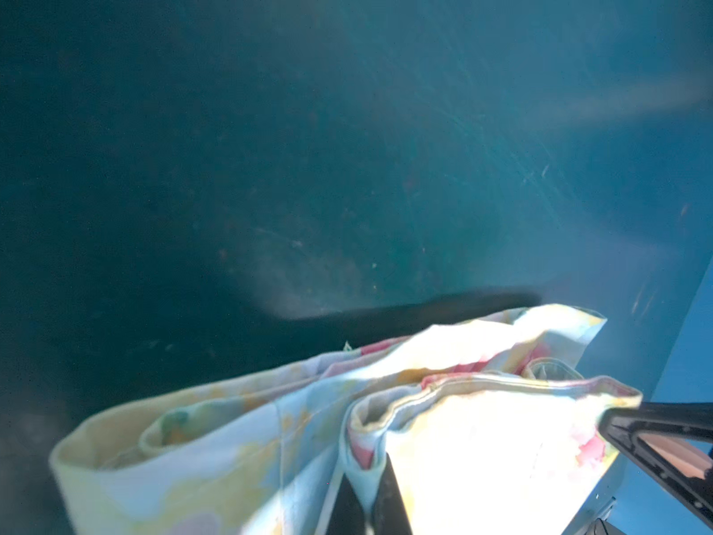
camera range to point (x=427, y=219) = 0.110 m
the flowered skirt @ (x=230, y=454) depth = 0.081 m
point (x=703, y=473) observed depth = 0.134 m
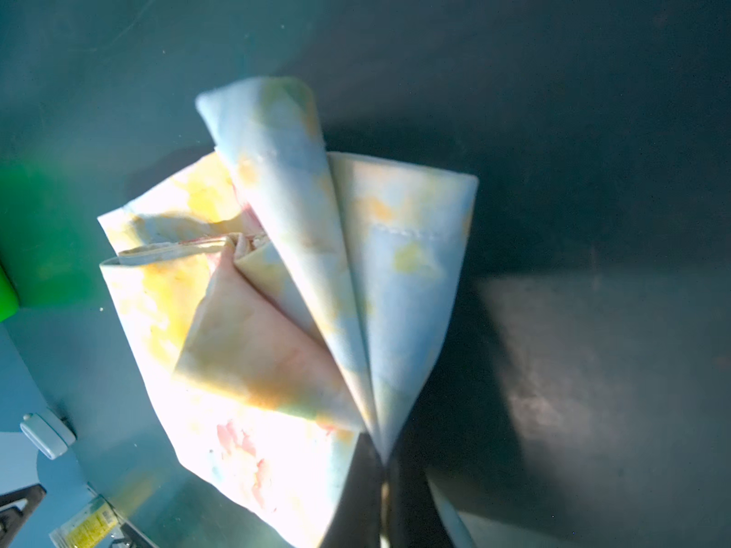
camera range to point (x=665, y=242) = 0.078 m
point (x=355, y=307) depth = 0.097 m
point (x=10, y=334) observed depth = 0.652 m
